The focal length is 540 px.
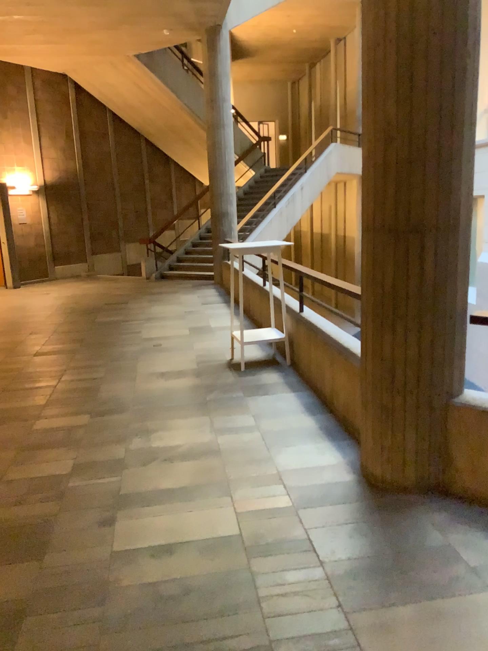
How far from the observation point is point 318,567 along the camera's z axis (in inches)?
89.7

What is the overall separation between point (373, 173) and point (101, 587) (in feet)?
7.34

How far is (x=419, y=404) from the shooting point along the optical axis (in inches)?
108

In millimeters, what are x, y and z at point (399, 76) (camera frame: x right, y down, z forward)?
(720, -1116, 2479)

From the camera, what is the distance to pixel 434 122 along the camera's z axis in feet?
8.09

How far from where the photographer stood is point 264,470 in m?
3.15

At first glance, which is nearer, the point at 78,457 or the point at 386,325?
the point at 386,325

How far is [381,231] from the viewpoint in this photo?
265 centimetres

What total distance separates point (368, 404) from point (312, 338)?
151cm

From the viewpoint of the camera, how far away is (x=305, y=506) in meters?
2.76

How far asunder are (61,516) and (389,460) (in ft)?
5.67

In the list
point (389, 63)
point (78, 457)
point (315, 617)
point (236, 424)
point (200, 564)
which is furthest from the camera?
point (236, 424)

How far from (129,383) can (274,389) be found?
4.23 ft

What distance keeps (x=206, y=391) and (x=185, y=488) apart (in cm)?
157

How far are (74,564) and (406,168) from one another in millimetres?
2347

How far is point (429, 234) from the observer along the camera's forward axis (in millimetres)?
2568

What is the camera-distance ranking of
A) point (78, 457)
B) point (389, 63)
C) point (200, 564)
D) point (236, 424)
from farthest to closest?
1. point (236, 424)
2. point (78, 457)
3. point (389, 63)
4. point (200, 564)

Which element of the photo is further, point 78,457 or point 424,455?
point 78,457

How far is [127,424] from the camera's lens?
153 inches

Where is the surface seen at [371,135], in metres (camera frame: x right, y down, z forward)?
(0.62, -0.89, 2.62)

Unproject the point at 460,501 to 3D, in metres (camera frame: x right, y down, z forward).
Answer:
(1.11, 0.94, 2.76)

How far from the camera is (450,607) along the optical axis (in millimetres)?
2037
